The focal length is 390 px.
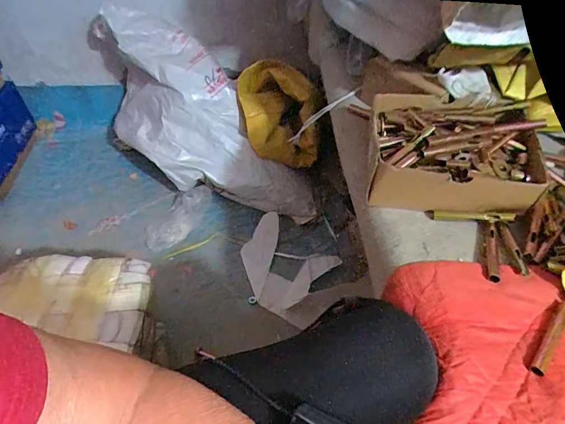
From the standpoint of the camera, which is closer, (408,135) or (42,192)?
(408,135)

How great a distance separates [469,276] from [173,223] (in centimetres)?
74.2

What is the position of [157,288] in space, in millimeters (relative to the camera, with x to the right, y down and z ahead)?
(-287, 175, 899)

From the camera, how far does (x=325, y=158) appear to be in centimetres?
103.7

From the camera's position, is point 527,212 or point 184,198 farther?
point 184,198

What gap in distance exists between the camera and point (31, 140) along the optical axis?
1.205 meters

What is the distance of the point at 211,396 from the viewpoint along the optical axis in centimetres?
26.9

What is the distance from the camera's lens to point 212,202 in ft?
3.401

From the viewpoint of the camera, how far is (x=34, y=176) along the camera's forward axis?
110.3cm

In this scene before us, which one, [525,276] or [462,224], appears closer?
[525,276]

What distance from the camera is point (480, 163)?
457 mm

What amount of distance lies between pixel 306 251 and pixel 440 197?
22.08 inches

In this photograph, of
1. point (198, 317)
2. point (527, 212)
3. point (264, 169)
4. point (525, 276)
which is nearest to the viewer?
point (525, 276)

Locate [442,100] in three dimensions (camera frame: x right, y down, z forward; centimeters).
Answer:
(22.0, -15.3, 53.9)

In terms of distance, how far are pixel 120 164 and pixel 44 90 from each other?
0.348m

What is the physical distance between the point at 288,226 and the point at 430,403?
2.370 ft

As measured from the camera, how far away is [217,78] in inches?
45.86

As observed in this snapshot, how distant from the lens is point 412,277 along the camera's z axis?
40.5cm

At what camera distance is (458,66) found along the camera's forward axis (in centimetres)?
56.8

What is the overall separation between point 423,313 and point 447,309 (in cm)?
2.2

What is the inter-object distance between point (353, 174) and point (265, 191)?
0.330 m

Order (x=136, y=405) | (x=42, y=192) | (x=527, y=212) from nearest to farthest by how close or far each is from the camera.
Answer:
(x=136, y=405)
(x=527, y=212)
(x=42, y=192)

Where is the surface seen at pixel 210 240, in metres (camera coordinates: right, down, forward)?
(-0.185, 0.072, 0.997)
